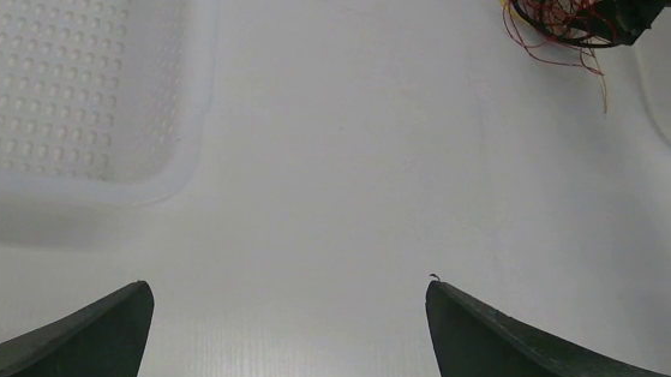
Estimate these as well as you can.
if the hand moves 18 inches straight ahead, does it still fall short of the perforated white basket at 61,57 no
To get my fingers lined up with the perforated white basket at 61,57, which way and how far do I move sideways, in inches? 6.1 inches left
